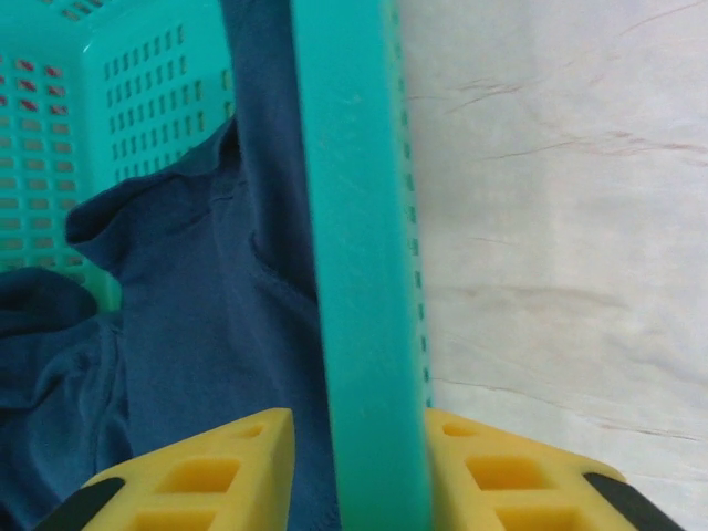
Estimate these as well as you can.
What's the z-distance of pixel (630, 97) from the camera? Approximately 12.8 cm.
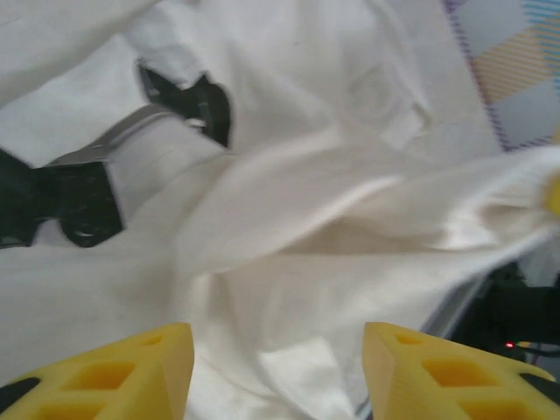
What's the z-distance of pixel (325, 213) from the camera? Approximately 13.1 cm.
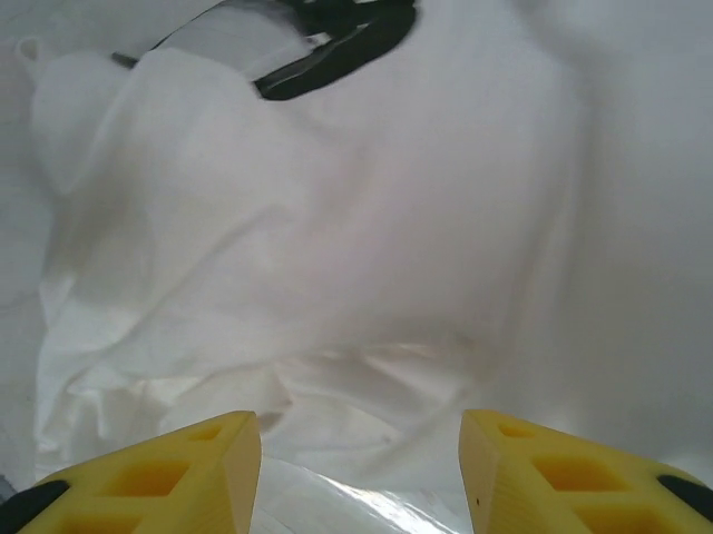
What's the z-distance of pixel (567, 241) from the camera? Approximately 16.1 cm.
